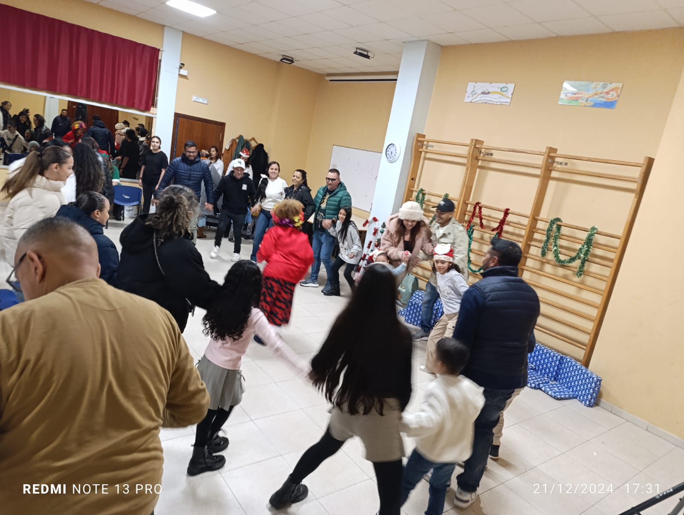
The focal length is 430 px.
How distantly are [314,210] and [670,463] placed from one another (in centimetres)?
443

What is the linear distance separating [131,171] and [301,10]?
4217 millimetres

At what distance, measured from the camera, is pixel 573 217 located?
4.60 meters

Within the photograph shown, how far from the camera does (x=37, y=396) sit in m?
0.90

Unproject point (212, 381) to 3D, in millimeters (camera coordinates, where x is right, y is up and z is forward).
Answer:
(-633, -605, 2117)

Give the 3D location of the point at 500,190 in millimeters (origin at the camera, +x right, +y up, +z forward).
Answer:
(1937, 813, 5293)

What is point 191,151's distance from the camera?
19.4 feet

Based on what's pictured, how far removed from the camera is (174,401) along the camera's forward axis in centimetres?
123

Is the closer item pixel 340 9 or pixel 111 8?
pixel 340 9

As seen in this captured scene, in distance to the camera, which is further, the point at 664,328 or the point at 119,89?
the point at 119,89

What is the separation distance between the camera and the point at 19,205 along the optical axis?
8.78ft

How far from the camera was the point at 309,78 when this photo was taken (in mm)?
9547

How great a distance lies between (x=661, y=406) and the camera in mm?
3705

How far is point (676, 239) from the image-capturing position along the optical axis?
12.0ft

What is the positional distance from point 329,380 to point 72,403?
0.97m

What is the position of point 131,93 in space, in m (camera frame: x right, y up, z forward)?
(-3.64, 2.84, 7.50)

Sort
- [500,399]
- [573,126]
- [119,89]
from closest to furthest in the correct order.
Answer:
[500,399]
[573,126]
[119,89]

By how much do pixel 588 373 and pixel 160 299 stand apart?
3.87m

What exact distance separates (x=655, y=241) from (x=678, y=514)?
99.1 inches

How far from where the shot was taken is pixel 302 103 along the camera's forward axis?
9.63 metres

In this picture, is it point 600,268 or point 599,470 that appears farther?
point 600,268

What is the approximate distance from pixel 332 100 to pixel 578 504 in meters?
8.49

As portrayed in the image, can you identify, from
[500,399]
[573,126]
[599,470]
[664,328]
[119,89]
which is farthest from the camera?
[119,89]
